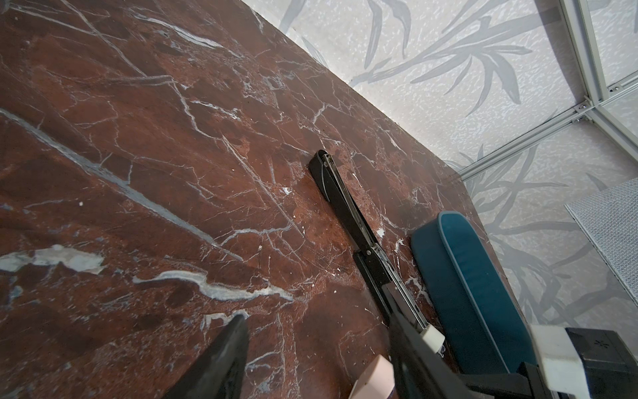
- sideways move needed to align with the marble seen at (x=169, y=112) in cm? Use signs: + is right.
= -14.7
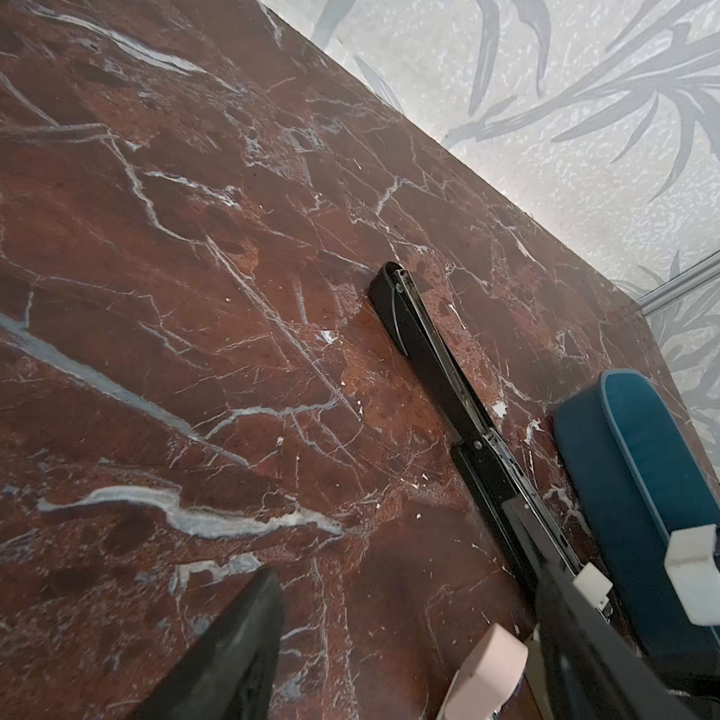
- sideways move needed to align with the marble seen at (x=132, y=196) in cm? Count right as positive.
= -15.3
